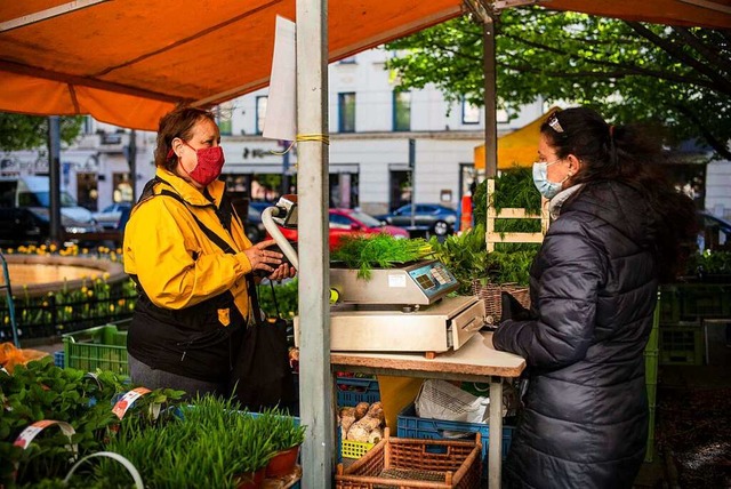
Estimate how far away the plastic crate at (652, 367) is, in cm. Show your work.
Endpoints: (651, 350), (651, 384)
Real size ≈ 21.5 cm
Apparent size = 384 − 350 = 34 px
Focal length ≈ 770 px
Distance = focal length × real size / apparent size = 770 × 21.5 / 34 = 486.9 cm
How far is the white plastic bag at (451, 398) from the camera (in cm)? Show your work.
Endpoints: (415, 400), (488, 408)
Real size ≈ 35.4 cm
Apparent size = √((488 − 415)² + (408 − 400)²) = 73 px
Distance = focal length × real size / apparent size = 770 × 35.4 / 73 = 373.4 cm
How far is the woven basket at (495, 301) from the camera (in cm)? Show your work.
Endpoints: (472, 293), (529, 293)
Real size ≈ 35.0 cm
Apparent size = 529 − 472 = 57 px
Distance = focal length × real size / apparent size = 770 × 35.0 / 57 = 472.8 cm
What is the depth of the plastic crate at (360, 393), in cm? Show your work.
Endpoints: (336, 392), (379, 392)
Real size ≈ 24.0 cm
Apparent size = 379 − 336 = 43 px
Distance = focal length × real size / apparent size = 770 × 24.0 / 43 = 429.8 cm
